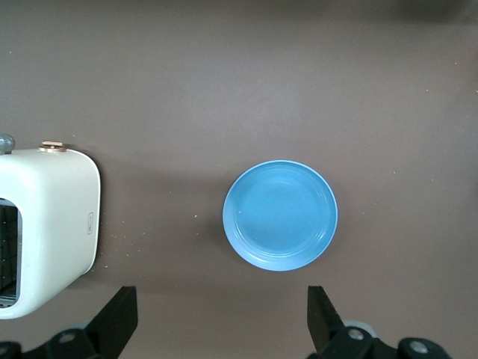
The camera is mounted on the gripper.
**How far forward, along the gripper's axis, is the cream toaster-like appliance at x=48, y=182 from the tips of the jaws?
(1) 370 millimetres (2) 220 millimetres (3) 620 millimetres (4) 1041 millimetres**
(2) 220 millimetres

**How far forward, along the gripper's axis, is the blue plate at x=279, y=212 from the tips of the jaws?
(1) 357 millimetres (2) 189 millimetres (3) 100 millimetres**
(1) 357 millimetres

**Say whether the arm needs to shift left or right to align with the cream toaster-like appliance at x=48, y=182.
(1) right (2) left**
(2) left

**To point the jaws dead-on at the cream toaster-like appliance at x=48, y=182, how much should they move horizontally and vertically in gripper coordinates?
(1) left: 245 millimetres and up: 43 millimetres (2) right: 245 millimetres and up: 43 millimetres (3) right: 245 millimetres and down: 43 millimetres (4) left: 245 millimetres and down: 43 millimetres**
(1) left: 245 millimetres and up: 43 millimetres

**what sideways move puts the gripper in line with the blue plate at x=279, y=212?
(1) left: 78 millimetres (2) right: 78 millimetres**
(2) right: 78 millimetres

